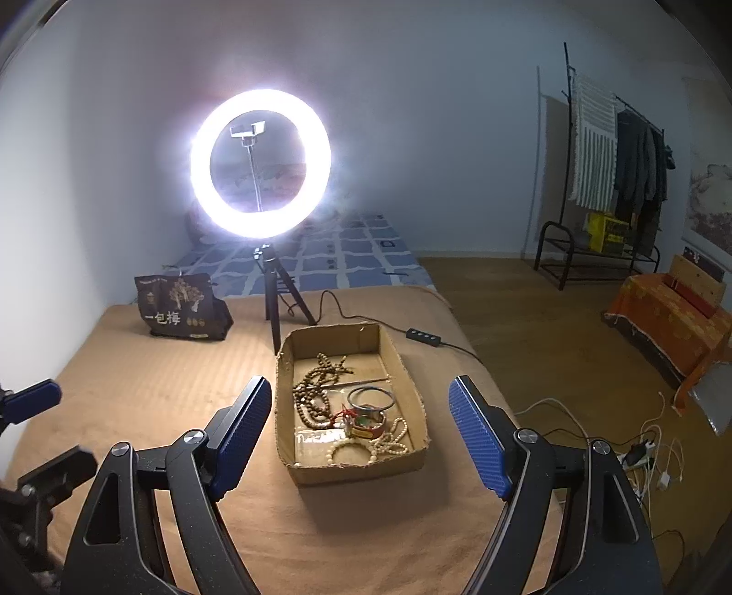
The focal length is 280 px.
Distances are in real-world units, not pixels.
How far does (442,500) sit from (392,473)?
0.235ft

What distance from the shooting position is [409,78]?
1290 millimetres

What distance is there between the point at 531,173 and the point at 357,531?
2.212 m

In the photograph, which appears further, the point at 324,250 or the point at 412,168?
the point at 412,168

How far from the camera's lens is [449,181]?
1.645m

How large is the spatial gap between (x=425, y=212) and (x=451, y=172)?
32.6 cm

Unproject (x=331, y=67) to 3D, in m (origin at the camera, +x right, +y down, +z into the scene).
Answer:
(-0.171, -1.411, 1.228)

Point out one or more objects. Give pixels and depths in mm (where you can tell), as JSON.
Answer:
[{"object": "cardboard tray", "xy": [357, 471], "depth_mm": 270}, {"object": "bangle", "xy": [370, 397]}, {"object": "bed", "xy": [137, 389], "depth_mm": 395}]

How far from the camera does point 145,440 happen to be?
12.10 inches

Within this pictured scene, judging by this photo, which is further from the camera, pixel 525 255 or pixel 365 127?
pixel 525 255

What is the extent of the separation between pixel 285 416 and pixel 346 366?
0.154 meters

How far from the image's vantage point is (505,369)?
0.917m

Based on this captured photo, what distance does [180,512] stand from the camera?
42mm

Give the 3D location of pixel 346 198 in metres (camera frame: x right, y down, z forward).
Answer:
(-0.063, -0.474, 1.206)

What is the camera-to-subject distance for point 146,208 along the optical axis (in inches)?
31.50

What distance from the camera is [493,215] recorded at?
5.813 ft

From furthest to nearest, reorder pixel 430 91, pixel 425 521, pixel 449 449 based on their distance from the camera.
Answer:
1. pixel 430 91
2. pixel 449 449
3. pixel 425 521

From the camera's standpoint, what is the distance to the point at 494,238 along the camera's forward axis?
186.1cm
